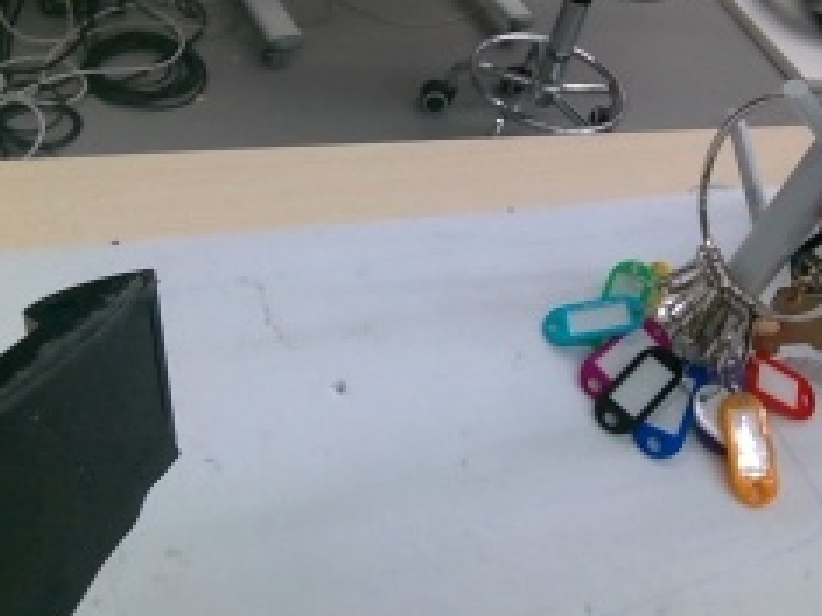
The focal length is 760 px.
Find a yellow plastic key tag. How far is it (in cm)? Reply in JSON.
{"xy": [739, 411], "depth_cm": 33.5}
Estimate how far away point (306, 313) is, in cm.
33.7
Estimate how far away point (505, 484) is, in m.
0.30
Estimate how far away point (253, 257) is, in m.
0.35
